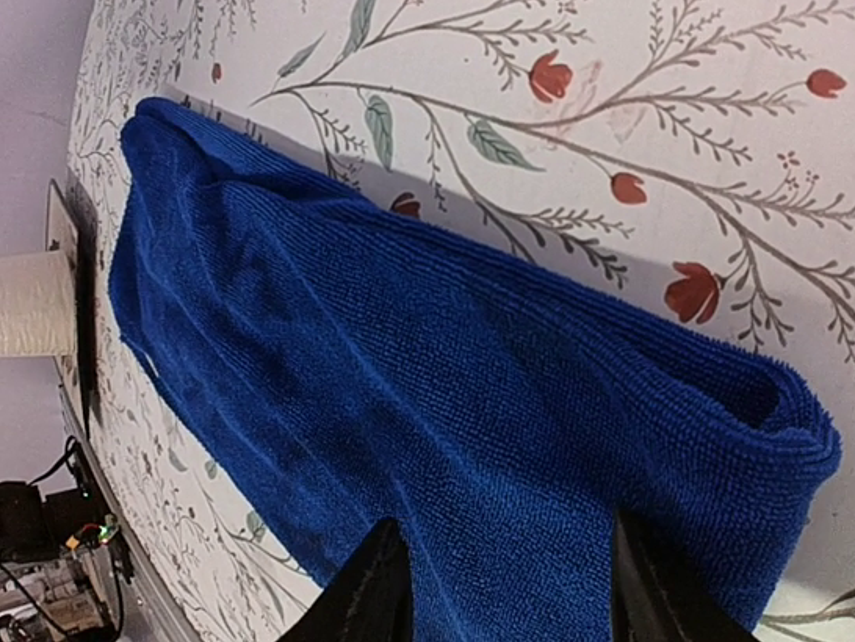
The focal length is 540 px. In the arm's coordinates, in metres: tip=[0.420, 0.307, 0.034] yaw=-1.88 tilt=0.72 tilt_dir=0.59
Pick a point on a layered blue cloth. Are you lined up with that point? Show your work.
Layered blue cloth: pixel (371, 367)
Where the gripper would land if it went straight down: (543, 514)
Offset right in the image: about -0.046 m
Offset up in the image: about 0.027 m
Image right, in the arm's axes = (cos(yaw), sin(yaw)) = (cos(-1.88), sin(-1.88)) = (-0.304, -0.953)
Image up, in the arm's axes = (-sin(yaw), cos(yaw)) = (0.953, -0.304)
Move = offset right * image right + offset up * image up = -0.046 * (-0.304, -0.953) + 0.027 * (0.953, -0.304) = (0.040, 0.036) m
Target = tip + move = (0.420, 0.307) + (0.040, 0.036) = (0.460, 0.343) m
Distance to move = sqrt(0.040^2 + 0.036^2) = 0.054 m
Lined up (within 0.02 m)? 0.054 >= 0.02, so no
